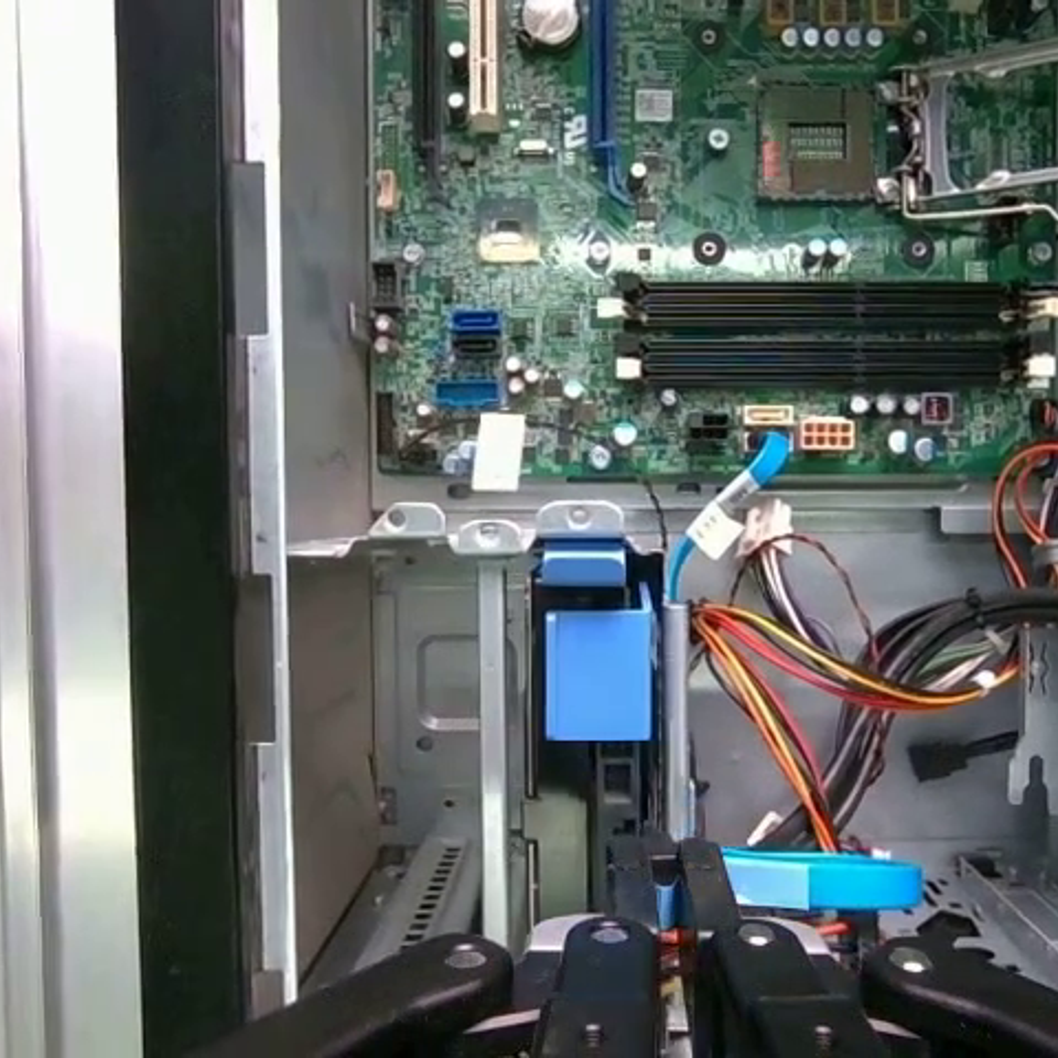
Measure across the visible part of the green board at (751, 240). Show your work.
True size ≈ 24.4 cm
Edge pixels: (373, 240), (1054, 240)
Size in pixels = 1054 - 373 = 681 px
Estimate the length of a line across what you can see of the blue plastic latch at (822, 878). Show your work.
True size ≈ 1.2 cm
Edge pixels: (821, 908), (824, 853)
Size in pixels = √((824 - 821)² + (908 - 853)²) = 55 px
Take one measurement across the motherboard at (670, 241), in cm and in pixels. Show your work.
True size ≈ 24.6 cm
Edge pixels: (371, 241), (1056, 241)
Size in pixels = 1056 - 371 = 685 px
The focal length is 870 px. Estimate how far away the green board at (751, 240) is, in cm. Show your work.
Distance = focal length · true size / size in pixels = 870 · 24.4 / 681 = 31.2 cm
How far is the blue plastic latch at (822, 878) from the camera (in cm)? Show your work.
Distance = focal length · true size / size in pixels = 870 · 1.2 / 55 = 19.0 cm
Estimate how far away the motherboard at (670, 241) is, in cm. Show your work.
Distance = focal length · true size / size in pixels = 870 · 24.6 / 685 = 31.2 cm
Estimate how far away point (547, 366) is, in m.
0.312
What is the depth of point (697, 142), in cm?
31.0
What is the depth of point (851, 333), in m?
0.310
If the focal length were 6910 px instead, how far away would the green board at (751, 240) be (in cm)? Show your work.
Distance = focal length · true size / size in pixels = 6910 · 24.4 / 681 = 247.6 cm
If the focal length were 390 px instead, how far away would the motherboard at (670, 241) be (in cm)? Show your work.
Distance = focal length · true size / size in pixels = 390 · 24.6 / 685 = 14.0 cm
